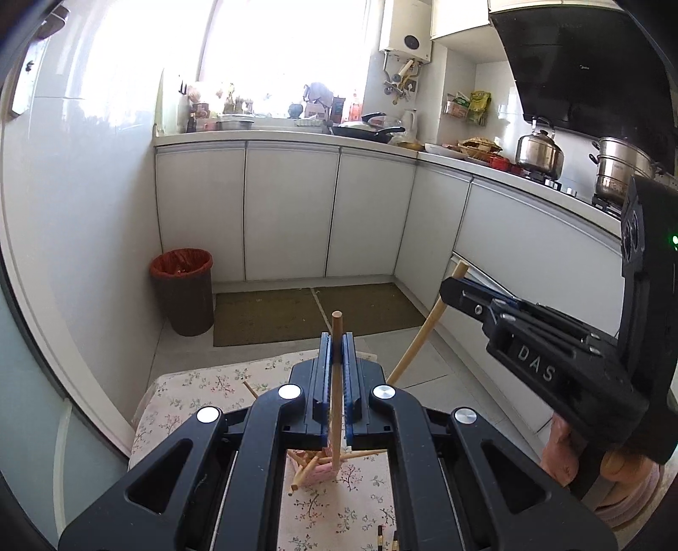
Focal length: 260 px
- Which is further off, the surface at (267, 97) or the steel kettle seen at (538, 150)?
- the surface at (267, 97)
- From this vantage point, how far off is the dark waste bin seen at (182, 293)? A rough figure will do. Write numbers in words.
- eighty-three centimetres
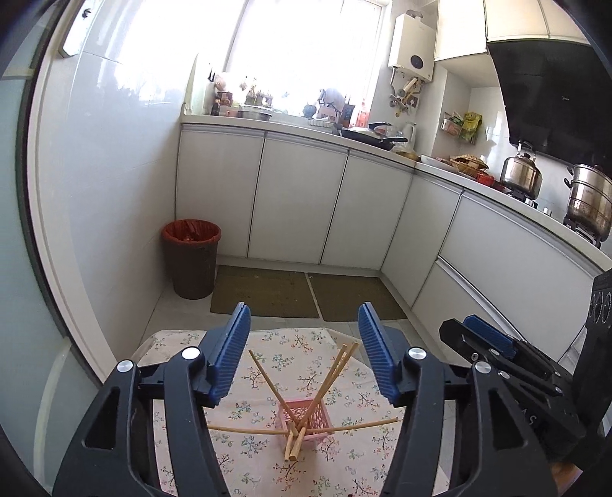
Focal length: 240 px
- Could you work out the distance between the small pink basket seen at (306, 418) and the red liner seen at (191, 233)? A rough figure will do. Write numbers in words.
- ninety-five centimetres
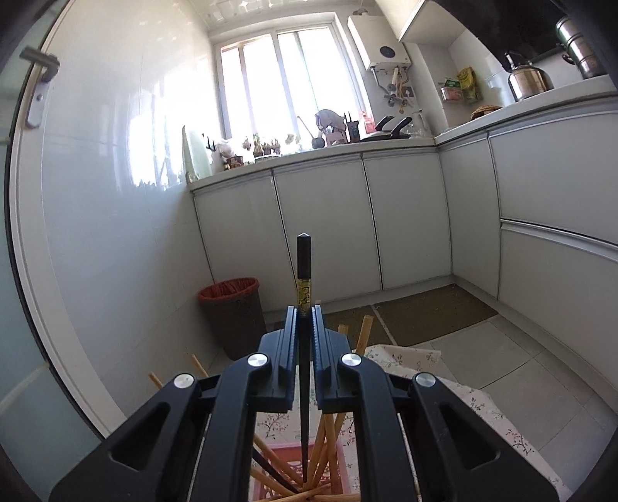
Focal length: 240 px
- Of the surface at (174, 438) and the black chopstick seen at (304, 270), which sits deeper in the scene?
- the black chopstick seen at (304, 270)
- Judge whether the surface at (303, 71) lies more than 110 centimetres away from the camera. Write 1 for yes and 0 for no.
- 1
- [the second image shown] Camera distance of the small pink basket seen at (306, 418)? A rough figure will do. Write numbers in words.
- thirty-one centimetres
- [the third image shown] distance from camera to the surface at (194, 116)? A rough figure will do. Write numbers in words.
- one hundred nine centimetres
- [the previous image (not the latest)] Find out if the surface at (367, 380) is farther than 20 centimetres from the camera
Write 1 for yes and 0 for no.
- 1
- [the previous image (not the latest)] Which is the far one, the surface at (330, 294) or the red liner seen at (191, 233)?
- the surface at (330, 294)
